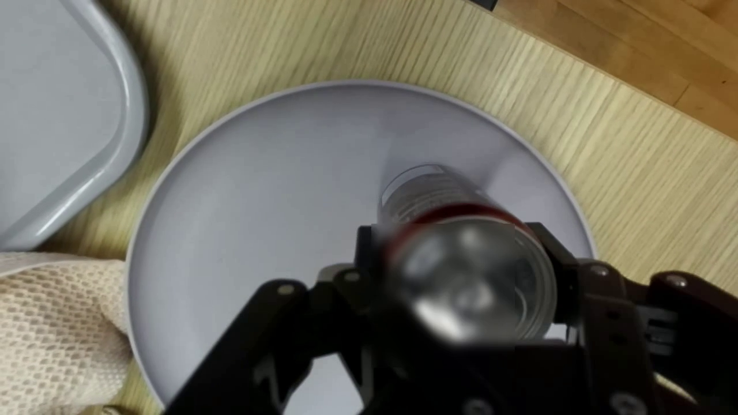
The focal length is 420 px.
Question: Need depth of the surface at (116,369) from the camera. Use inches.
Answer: 9.3 in.

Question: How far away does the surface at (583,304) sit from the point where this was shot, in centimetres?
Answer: 9.8 cm.

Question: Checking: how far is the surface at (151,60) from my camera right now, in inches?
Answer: 8.6 in.

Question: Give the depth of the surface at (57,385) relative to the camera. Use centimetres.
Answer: 22.1 cm.

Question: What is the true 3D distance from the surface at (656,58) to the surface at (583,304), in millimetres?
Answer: 1000 mm.

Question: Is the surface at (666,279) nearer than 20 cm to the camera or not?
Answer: Yes.

